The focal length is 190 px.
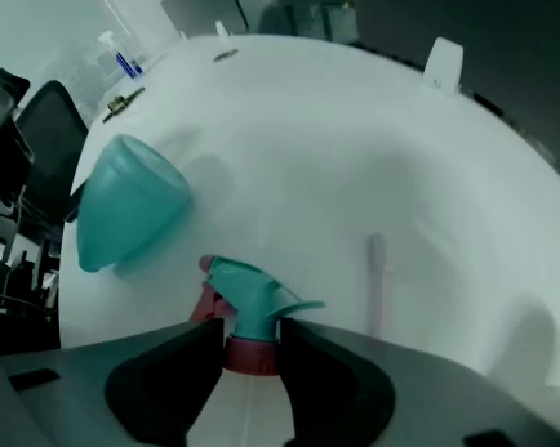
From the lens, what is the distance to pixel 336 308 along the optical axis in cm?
11.5

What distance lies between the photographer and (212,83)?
0.303m

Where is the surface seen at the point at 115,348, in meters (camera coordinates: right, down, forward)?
(-0.054, 0.043, 0.045)

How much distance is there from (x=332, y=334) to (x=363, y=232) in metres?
0.078

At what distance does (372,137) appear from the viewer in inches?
6.49

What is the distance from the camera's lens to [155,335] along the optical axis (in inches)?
2.44

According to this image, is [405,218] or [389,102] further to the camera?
[389,102]

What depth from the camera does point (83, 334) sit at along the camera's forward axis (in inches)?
5.40

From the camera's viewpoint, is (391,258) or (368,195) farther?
(368,195)

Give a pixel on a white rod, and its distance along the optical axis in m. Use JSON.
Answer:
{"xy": [376, 258], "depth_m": 0.122}

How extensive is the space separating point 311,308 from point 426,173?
13.7cm

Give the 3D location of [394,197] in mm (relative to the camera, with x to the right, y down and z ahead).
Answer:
(85, -19, 137)

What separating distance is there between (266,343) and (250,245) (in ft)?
0.239

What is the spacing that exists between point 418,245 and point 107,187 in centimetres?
22.1

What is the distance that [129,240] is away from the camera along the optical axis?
136mm

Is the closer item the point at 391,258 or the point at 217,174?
the point at 391,258

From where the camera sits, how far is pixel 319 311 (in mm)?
116

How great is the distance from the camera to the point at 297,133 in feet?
0.612
